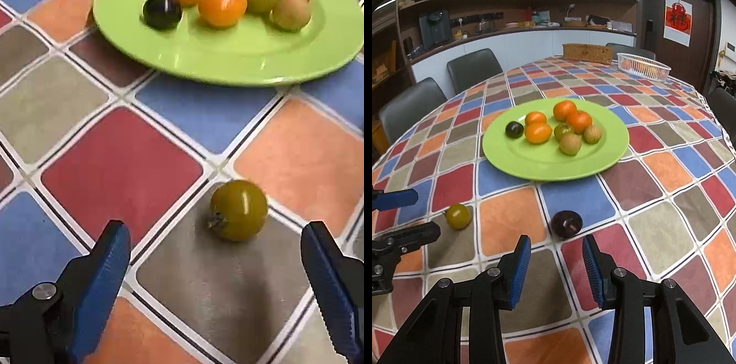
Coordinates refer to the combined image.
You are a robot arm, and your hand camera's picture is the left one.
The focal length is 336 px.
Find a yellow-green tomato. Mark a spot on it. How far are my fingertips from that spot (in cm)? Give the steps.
Where the fingertips would meet: at (215, 228), depth ≈ 13.1 cm
Yellow-green tomato: at (239, 210), depth ≈ 13.9 cm
Ahead = object depth - fingertip depth = 13.9 - 13.1 = 0.8 cm
Right of the fingertips ≈ 1.0 cm
Down from the fingertips ≈ -0.6 cm
Straight-line distance = √(ahead² + right² + down²) = √(0.8² + 1.0² + (-0.6)²) = 1.4 cm
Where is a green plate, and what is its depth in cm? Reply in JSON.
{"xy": [231, 55], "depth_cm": 21.6}
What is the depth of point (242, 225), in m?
0.137
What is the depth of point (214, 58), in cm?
20.5
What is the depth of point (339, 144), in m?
0.192
